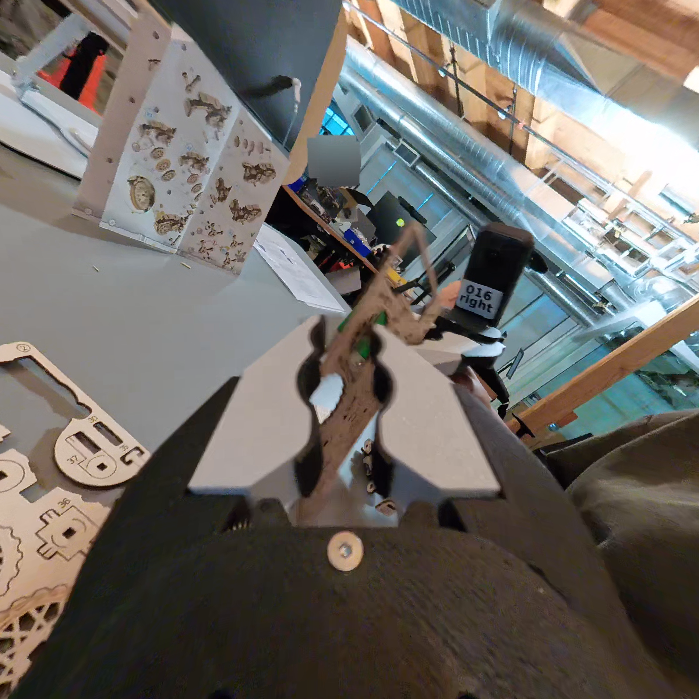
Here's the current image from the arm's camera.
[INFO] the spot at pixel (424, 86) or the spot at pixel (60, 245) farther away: spot at pixel (424, 86)
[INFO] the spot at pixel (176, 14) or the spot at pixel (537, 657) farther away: spot at pixel (176, 14)
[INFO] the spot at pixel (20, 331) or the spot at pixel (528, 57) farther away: spot at pixel (528, 57)
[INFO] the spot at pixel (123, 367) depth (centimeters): 18.4
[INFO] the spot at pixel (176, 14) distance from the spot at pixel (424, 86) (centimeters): 644.8
